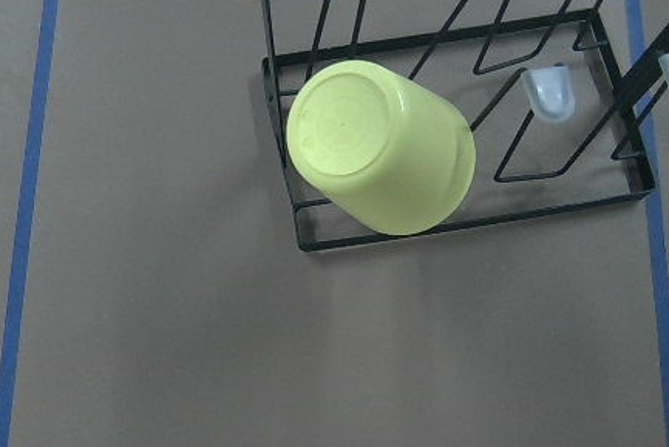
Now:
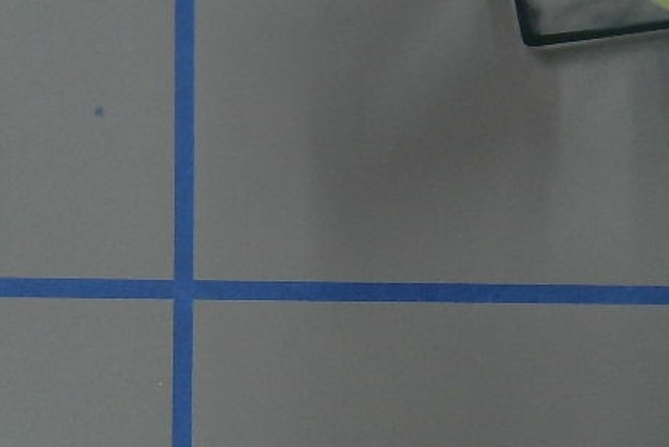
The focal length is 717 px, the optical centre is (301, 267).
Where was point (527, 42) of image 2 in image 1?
[303, 248]
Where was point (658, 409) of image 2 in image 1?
out of view
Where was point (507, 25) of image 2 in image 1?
[287, 234]
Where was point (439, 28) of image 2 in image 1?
[230, 237]
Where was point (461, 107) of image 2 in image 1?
[246, 302]
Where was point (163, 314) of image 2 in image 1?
out of view
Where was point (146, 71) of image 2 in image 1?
out of view
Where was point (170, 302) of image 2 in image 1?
out of view
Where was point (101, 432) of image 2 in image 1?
out of view
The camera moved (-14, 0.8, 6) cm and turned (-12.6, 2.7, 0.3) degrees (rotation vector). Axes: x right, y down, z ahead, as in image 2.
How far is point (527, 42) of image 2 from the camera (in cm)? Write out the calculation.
Match in image 1: (303, 248)
Lens distortion: small
With the camera's turn undone = (303, 248) rotated by (12.6, -2.7, -0.3) degrees = (268, 87)
Disparity in x = 268 - 527 = -259 px
Pixels from centre = 268 - 301 = -33 px
Depth = (focal length · move right - pixels from centre · move ahead) / disparity = (717 · (-14) - (-33) · 6) / (-259) = (-10038 - (-198)) / (-259) = -9840 / (-259) = 38.0 cm
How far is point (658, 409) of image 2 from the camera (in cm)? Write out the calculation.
Match in image 1: out of view, so can't triangulate
Estimated depth ≈ 38.4 cm
